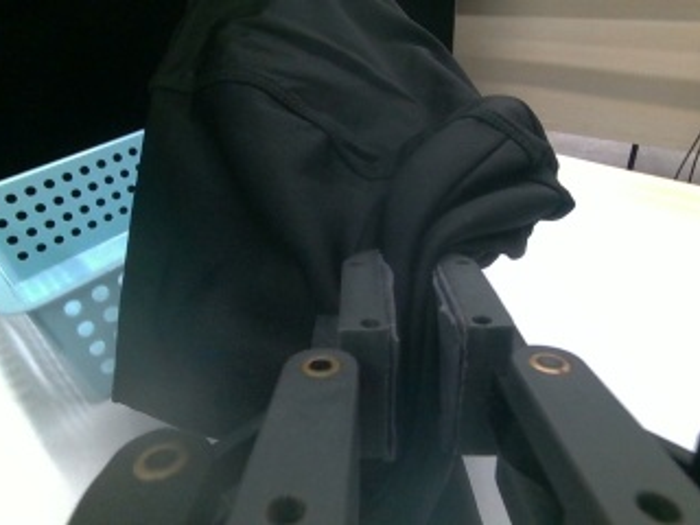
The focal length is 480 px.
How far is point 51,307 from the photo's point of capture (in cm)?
24.9

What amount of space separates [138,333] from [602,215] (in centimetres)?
35.3

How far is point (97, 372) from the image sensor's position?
28.4 cm

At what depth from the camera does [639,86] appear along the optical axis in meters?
1.279

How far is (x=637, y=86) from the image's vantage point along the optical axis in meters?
1.281

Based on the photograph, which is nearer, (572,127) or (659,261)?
(659,261)

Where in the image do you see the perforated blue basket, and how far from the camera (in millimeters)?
[40, 219], 409 millimeters

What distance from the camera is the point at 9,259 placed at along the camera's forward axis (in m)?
0.405

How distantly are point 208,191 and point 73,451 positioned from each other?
0.644 feet

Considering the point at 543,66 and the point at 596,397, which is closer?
the point at 596,397

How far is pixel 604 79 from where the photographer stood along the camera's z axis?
1.326m

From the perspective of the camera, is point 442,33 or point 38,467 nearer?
point 38,467

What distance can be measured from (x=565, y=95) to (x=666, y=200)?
116.2 cm

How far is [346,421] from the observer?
0.202 feet

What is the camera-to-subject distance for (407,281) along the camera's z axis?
0.379ft

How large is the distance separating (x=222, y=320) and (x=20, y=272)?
341 mm

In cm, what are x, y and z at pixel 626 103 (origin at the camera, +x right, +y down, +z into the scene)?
(78.7, -45.1, 132.3)

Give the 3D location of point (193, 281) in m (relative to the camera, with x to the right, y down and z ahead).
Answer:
(-0.057, 0.007, 0.174)

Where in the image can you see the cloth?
[316,165]
